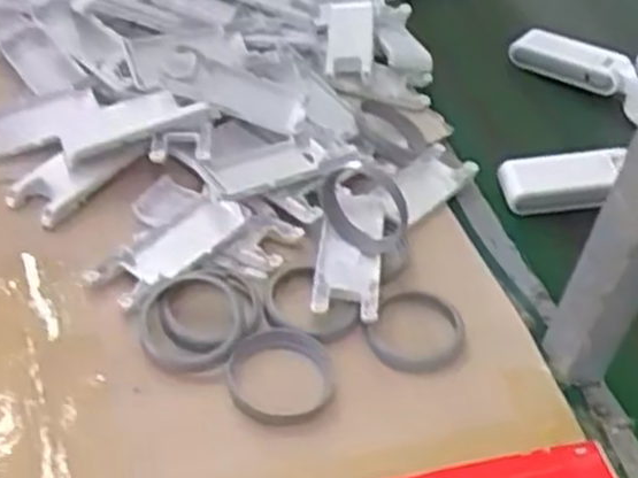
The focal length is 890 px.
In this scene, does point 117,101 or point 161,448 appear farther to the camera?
point 117,101

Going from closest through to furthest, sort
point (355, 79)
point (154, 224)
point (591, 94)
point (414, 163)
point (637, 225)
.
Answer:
point (637, 225) < point (154, 224) < point (414, 163) < point (355, 79) < point (591, 94)

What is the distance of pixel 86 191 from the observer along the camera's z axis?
0.58 metres

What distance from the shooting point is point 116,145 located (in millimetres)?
584

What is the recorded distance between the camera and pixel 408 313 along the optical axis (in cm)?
54.6

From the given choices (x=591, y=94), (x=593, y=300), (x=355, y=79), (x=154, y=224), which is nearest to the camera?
(x=593, y=300)

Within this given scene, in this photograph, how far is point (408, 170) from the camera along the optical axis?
2.126 feet

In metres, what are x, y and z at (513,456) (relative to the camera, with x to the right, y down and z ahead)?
(0.106, 0.119, 0.484)

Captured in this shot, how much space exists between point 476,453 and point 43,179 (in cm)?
32.4

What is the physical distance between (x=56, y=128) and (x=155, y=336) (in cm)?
20.0

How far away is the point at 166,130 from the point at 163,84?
3.4 centimetres

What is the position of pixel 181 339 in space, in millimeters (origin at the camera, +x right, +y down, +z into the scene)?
(-79, 58, 513)

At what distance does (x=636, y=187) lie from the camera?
44.2 cm

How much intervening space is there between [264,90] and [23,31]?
0.19m

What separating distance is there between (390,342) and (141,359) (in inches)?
5.65

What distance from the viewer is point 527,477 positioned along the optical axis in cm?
47.6

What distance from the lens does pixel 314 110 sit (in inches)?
25.19

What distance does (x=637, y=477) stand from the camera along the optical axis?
1.648 ft

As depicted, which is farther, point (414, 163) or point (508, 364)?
point (414, 163)

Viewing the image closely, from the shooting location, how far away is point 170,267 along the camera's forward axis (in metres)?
0.55

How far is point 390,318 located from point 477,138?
0.22m

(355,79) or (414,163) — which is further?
(355,79)

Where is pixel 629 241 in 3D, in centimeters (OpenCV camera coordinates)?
(15.9, 0.1, 45.2)
